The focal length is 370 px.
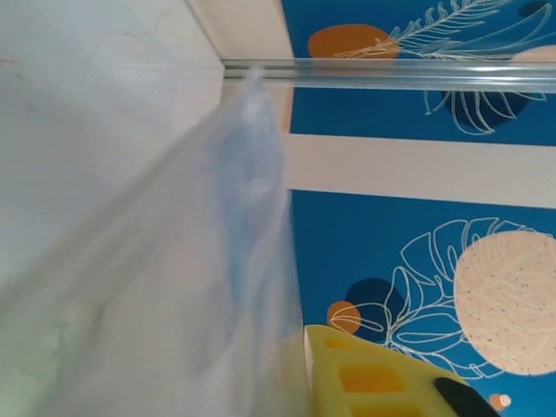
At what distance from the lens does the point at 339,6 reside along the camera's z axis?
0.54 meters

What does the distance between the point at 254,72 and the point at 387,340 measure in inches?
22.09

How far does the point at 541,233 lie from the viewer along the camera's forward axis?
24.66 inches

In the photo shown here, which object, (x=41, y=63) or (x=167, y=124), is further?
(x=167, y=124)

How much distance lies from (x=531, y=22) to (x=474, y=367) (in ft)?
1.81

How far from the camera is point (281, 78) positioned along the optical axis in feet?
2.39

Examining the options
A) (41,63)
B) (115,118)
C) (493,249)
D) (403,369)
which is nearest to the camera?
(403,369)

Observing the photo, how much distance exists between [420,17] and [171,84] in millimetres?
385

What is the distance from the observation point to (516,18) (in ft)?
1.74

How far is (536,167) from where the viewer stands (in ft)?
2.10

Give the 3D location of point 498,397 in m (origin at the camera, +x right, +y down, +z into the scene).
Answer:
(0.368, 0.315, 0.602)

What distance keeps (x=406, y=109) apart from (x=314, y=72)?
0.19m

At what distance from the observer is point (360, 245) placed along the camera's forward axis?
26.49 inches

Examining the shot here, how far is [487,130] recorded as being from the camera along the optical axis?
2.181 feet

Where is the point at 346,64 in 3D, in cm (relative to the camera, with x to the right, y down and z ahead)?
(13.1, -27.5, 69.3)

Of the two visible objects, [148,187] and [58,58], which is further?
[148,187]

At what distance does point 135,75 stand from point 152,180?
125 millimetres

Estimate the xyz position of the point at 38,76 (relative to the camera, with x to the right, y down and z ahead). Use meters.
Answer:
(-0.188, -0.103, 0.283)

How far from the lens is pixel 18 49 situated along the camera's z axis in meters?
0.26

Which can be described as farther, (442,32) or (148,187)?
(442,32)

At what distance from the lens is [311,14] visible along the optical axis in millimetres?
565

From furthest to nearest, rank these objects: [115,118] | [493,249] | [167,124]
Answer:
1. [493,249]
2. [167,124]
3. [115,118]

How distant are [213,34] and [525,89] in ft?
1.87
